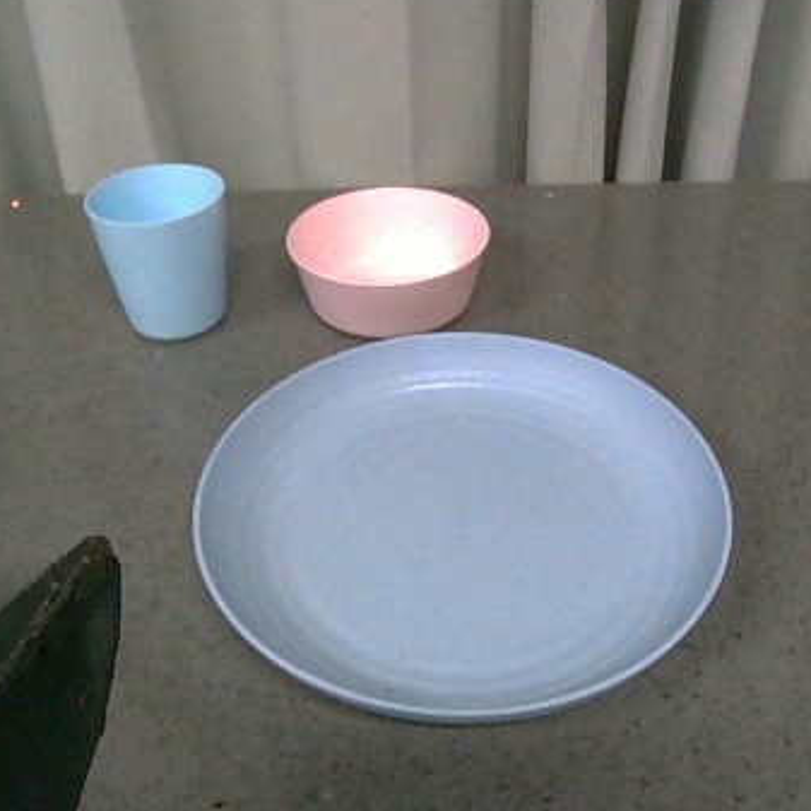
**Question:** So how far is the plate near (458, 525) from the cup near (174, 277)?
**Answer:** They're about 0.216 m apart.

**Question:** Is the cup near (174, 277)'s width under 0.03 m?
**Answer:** No.

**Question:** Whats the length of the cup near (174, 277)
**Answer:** I'd guess 0.101 m.

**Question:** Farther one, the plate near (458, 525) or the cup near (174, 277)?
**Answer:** Looks like the cup.

